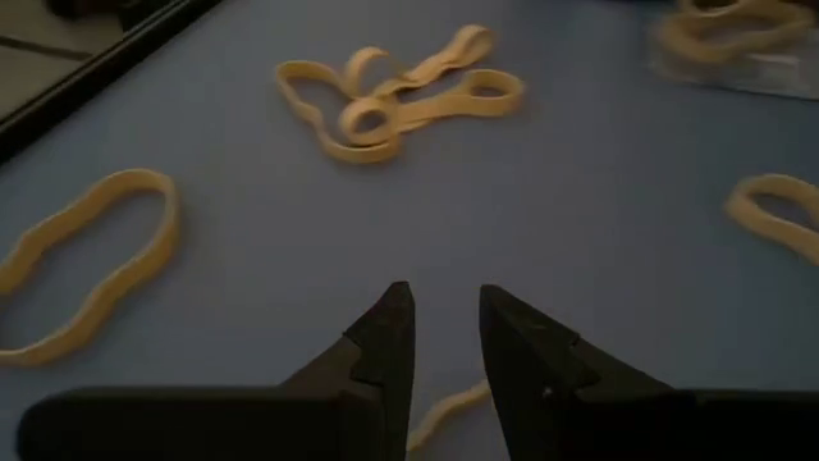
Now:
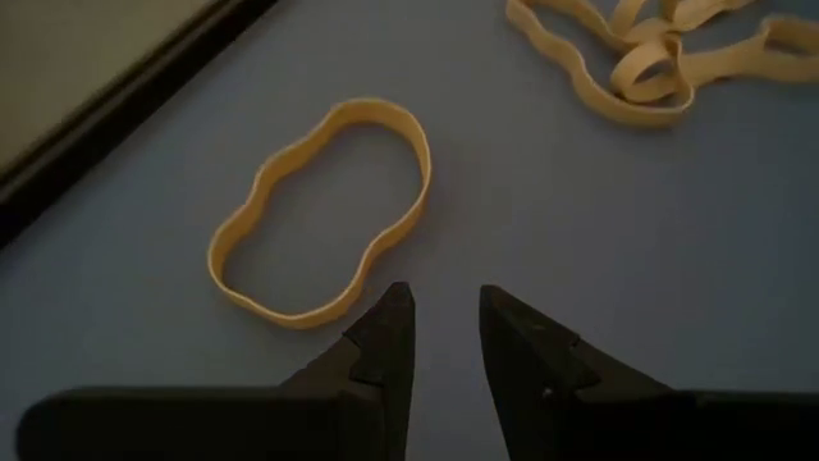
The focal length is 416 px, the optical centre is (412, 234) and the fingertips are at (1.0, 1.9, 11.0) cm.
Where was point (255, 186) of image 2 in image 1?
[17, 249]
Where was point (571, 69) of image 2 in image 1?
[316, 127]
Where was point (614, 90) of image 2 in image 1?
[342, 137]
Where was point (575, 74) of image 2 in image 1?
[318, 130]
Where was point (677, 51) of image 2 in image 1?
[392, 102]
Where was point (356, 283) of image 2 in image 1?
[85, 314]
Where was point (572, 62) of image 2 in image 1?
[317, 121]
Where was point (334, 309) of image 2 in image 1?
[58, 340]
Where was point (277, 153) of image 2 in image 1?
[45, 219]
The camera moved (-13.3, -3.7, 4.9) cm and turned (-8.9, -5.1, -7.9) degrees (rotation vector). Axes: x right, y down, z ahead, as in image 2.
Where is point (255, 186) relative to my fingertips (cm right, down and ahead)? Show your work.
Same point in image 1: (17, 249)
Lens distortion: small
With the camera's turn undone = (17, 249) rotated by (8.9, 5.1, 7.9) degrees = (82, 137)
Parallax in x = 82 - 255 = -173 px
Pixels from centre = 82 - 412 = -330 px
Depth = (focal length · move right - pixels from centre · move ahead) / parallax = (416 · (-13.3) - (-330) · 4.9) / (-173) = (-5532.8 - (-1617)) / (-173) = -3915.8 / (-173) = 22.6 cm
Right of the camera = (x - centre x) · depth / focal length = (255 - 412) · 22.6 / 416 = -8.5 cm
Down from the camera = (y - centre y) · depth / focal length = (186 - 234) · 22.6 / 416 = -2.6 cm
Offset = (right, down, depth) - fingertips = (-8.5, -2.6, 22.6) - (1.0, 1.9, 11.0) = (-9.5, -4.5, 11.6) cm
Between the fingers? no
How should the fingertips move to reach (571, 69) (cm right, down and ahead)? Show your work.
Same point in image 1: (316, 127)
Lens distortion: small
With the camera's turn undone = (316, 127) rotated by (8.9, 5.1, 7.9) degrees = (371, 47)
Parallax in x = 371 - 571 = -200 px
Pixels from centre = 371 - 412 = -41 px
Depth = (focal length · move right - pixels from centre · move ahead) / parallax = (416 · (-13.3) - (-41) · 4.9) / (-200) = (-5532.8 - (-200.9)) / (-200) = -5331.9 / (-200) = 26.7 cm
Right of the camera = (x - centre x) · depth / focal length = (571 - 412) · 26.7 / 416 = 10.2 cm
Down from the camera = (y - centre y) · depth / focal length = (69 - 234) · 26.7 / 416 = -10.6 cm
Offset = (right, down, depth) - fingertips = (10.2, -10.6, 26.7) - (1.0, 1.9, 11.0) = (9.2, -12.5, 15.7) cm
Between the fingers? no
